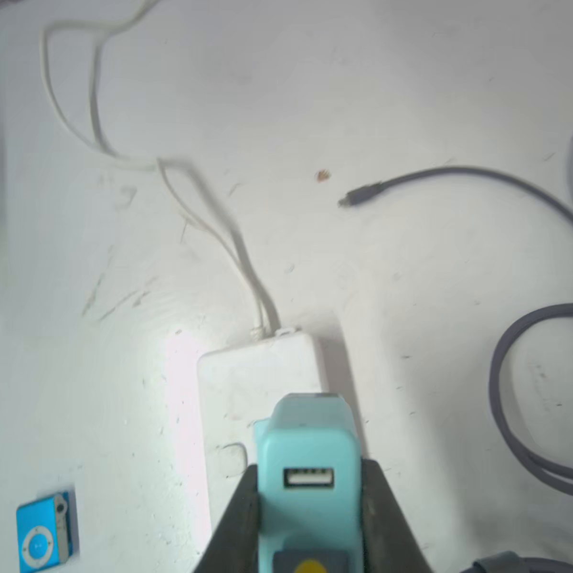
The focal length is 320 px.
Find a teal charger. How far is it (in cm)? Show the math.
Position in the image: (311, 535)
Endpoints: (258, 484), (361, 482)
Apparent size = √((361 - 258)² + (484 - 482)²) = 103 px
True size ≈ 2.4 cm
Distance from the camera = focal length · true size / apparent size = 320 · 2.4 / 103 = 7.5 cm
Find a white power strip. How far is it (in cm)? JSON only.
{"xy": [247, 376], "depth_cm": 20.3}
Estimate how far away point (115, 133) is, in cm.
30.3
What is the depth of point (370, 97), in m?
0.277
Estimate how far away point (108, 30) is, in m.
0.343
